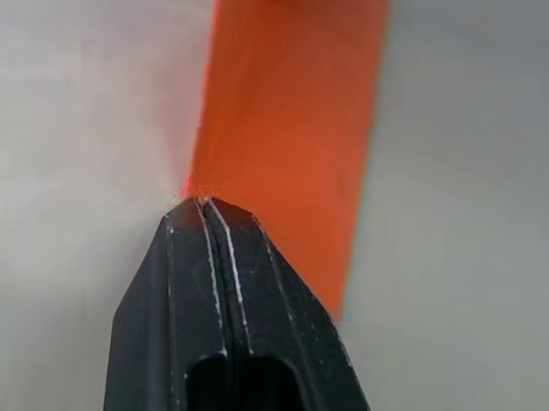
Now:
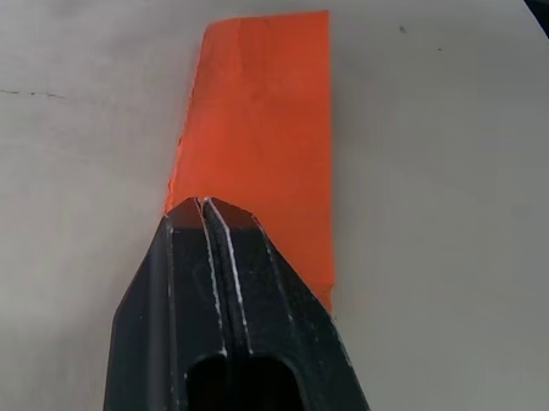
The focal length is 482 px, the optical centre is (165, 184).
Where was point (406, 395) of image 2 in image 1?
[478, 273]
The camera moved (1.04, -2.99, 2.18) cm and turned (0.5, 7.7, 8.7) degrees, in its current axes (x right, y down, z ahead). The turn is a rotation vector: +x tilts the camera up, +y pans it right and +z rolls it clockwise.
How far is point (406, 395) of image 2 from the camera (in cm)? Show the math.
Match in image 1: (478, 273)
Lens distortion: too large to triangulate
Estimated depth ≈ 9.2 cm
